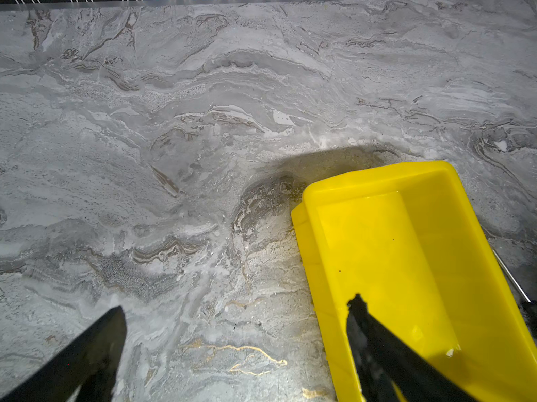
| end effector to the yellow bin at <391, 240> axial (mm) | 179 |
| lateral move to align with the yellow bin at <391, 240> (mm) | right: 198 |
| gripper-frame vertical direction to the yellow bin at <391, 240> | down |
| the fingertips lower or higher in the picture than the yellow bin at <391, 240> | lower |
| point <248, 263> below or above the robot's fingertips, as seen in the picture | above |
